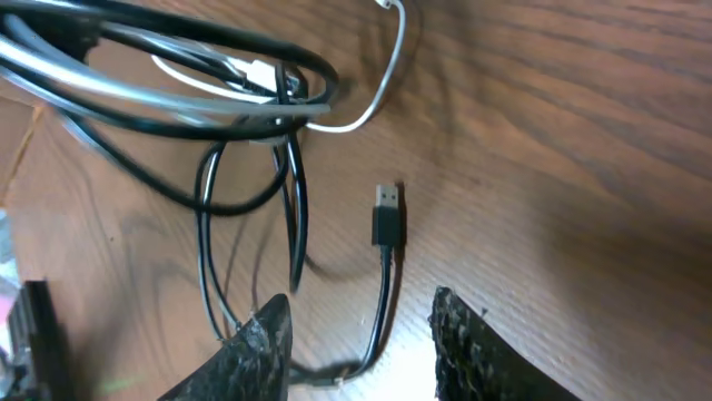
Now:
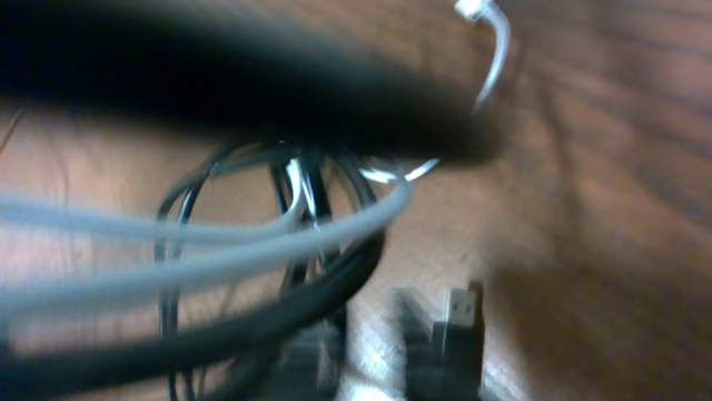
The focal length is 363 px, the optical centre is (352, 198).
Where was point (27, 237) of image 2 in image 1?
[58, 234]
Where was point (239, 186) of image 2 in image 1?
[241, 161]
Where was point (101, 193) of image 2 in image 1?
[122, 185]
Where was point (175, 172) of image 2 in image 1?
[185, 158]
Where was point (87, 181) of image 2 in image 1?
[107, 177]
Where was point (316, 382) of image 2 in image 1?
on the gripper
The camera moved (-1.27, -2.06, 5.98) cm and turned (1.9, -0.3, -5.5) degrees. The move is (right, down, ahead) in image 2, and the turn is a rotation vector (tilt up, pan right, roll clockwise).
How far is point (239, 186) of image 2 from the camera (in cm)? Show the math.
In image 1: (241, 161)
Lens distortion: small
Corrected for the turn = (241, 161) rotated by (-1.9, 0.3, 5.5) degrees = (247, 163)
Disparity in y = 163 - 186 = -23 px
Pixels from centre = 163 - 198 = -35 px
Depth = (focal length * move down - pixels from centre * move ahead) / disparity = (363 * (-2.06) - (-35) * 5.98) / (-23) = (-747.78 - (-209.3)) / (-23) = -538.48 / (-23) = 23.4 cm
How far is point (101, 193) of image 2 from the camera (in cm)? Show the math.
In image 1: (122, 185)
Lens distortion: small
Corrected for the turn = (122, 185) rotated by (-1.9, 0.3, 5.5) degrees = (127, 175)
Disparity in x = 127 - 101 = 26 px
Pixels from centre = 127 - 352 = -225 px
Depth = (focal length * move right - pixels from centre * move ahead) / disparity = (363 * (-1.27) - (-225) * 5.98) / 26 = (-461.01 - (-1345.5)) / 26 = 884.49 / 26 = 34.0 cm
